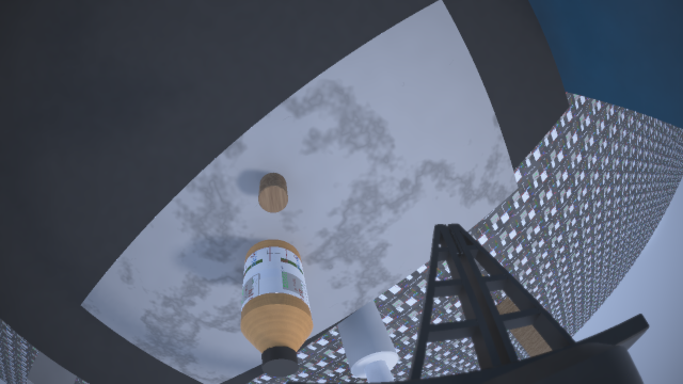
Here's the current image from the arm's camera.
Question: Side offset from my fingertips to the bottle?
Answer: left by 9.4 centimetres

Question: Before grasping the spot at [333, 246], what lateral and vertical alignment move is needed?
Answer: left by 5.0 centimetres and down by 16.4 centimetres

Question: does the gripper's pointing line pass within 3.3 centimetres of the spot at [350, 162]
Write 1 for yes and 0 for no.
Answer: 0

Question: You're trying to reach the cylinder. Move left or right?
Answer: left

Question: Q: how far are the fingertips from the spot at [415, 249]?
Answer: 27.8 centimetres

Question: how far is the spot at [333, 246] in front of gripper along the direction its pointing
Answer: 17.2 centimetres

